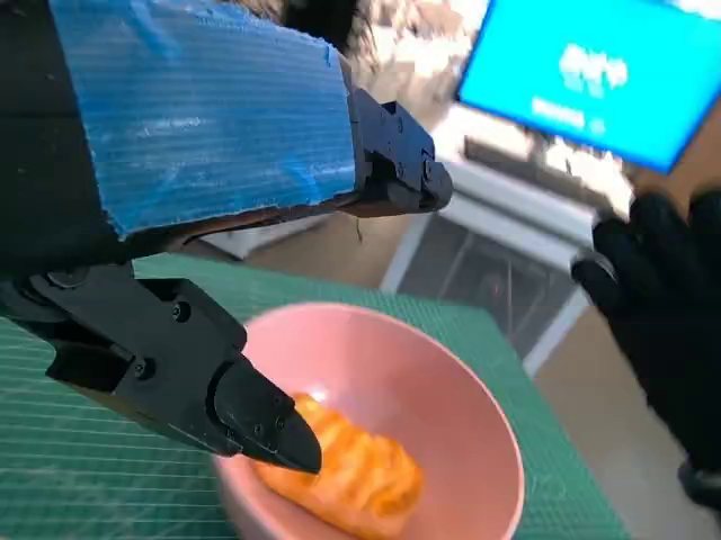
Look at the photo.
From the camera, how far is pixel <443, 311>? 58.7 cm
I want to know how far pixel <415, 459> is from the camera. 34.5 cm
Pixel <214, 501> is how far from the camera? 28.4 cm
Is the distance from the camera to pixel <489, 158> smaller than the distance from the camera to pixel <491, 132>? yes
Depth to pixel <507, 82>, please. 119.5 cm
I'm wondering how far pixel <491, 132> is from pixel <653, 63>. 47.6 cm
